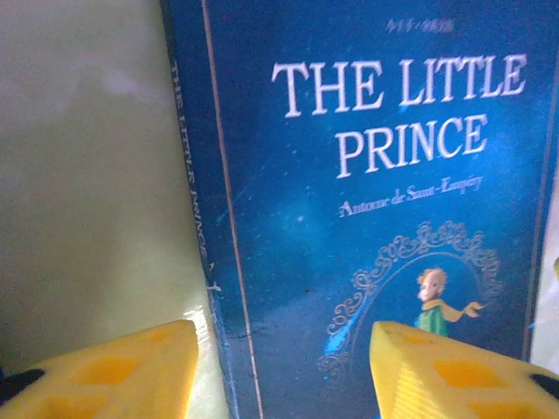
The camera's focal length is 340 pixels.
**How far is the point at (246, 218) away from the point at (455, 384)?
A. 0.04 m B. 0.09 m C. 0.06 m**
C

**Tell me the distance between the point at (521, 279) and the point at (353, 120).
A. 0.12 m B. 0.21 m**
A

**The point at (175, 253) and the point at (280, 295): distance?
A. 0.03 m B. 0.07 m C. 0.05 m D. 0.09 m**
A

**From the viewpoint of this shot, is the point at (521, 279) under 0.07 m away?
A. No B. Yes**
A

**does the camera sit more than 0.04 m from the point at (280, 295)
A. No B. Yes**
B

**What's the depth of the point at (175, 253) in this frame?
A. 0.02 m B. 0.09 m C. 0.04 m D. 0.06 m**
B

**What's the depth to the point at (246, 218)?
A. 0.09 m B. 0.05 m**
A

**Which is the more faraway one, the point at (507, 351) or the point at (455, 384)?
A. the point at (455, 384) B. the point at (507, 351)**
B

